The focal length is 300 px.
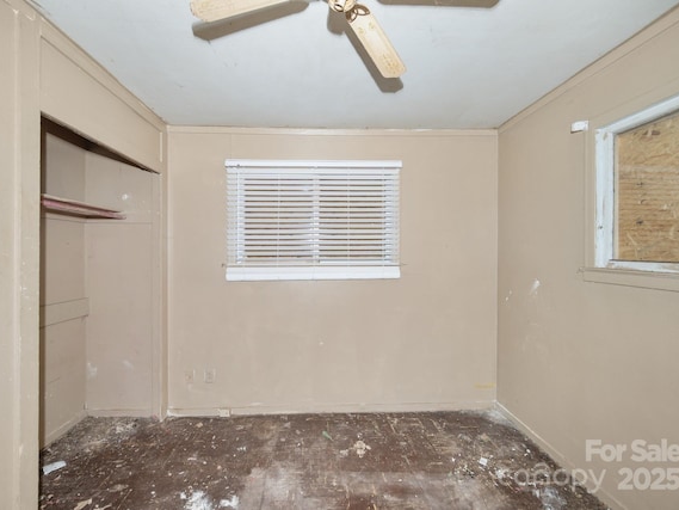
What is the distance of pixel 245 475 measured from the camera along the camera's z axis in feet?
5.79

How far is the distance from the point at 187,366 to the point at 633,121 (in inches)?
127

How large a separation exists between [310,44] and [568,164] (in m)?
1.67

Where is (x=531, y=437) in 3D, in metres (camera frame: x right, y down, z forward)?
(1.35, 1.29, 2.15)

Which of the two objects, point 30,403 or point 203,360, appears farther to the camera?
point 203,360

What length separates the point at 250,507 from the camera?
5.11ft

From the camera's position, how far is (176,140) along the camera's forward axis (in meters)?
2.36

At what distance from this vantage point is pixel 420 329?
2.53m

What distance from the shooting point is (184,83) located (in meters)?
1.77

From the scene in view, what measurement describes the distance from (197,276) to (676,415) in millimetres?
2866

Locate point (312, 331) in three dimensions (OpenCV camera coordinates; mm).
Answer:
(-236, 636, 2457)

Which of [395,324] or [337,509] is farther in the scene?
[395,324]

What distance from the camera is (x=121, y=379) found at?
229 centimetres

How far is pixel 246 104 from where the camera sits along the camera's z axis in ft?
6.66

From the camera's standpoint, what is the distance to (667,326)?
1.38 meters

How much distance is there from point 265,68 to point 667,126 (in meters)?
2.01

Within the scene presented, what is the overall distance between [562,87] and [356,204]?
1506 mm

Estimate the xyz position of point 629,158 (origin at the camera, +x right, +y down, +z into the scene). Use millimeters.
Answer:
(1510, -505, 1620)

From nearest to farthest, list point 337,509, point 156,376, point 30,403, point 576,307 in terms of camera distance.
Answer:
1. point 30,403
2. point 337,509
3. point 576,307
4. point 156,376

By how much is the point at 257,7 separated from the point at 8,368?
162 centimetres

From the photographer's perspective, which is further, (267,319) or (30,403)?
(267,319)

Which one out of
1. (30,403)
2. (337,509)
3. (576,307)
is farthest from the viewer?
(576,307)

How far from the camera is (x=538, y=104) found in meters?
2.09
